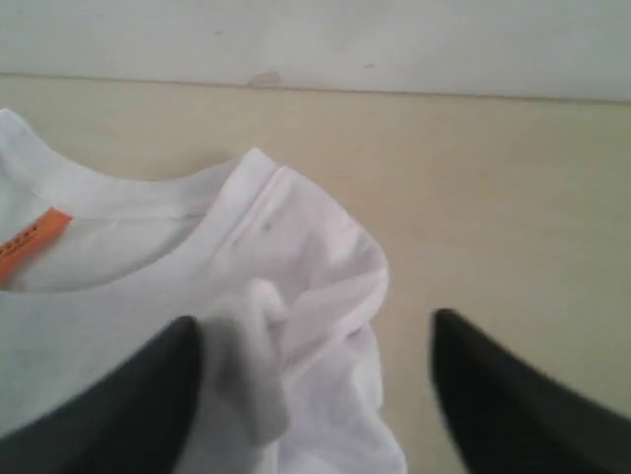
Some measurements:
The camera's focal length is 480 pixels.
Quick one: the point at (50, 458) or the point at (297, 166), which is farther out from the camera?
The point at (297, 166).
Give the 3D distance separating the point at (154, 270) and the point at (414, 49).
14.6 cm.
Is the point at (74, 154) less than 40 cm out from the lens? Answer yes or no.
Yes.
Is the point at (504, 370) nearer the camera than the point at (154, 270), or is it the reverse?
The point at (504, 370).
